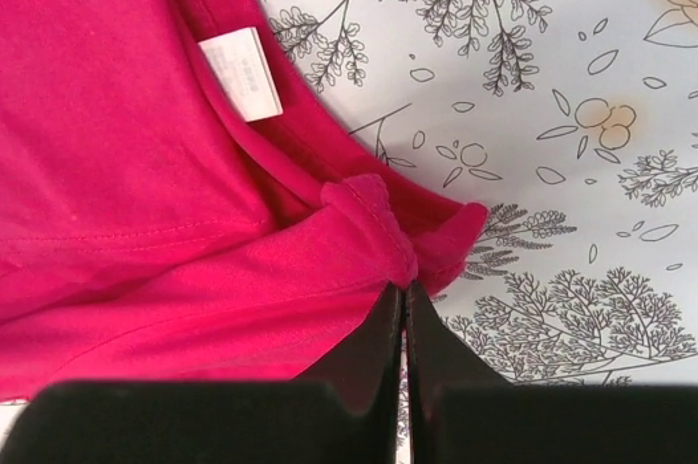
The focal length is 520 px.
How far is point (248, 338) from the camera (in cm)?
20.1
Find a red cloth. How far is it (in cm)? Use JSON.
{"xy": [171, 237], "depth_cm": 19.0}
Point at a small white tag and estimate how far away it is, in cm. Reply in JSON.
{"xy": [236, 58], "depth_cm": 14.8}
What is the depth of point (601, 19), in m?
0.13
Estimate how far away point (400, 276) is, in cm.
15.9
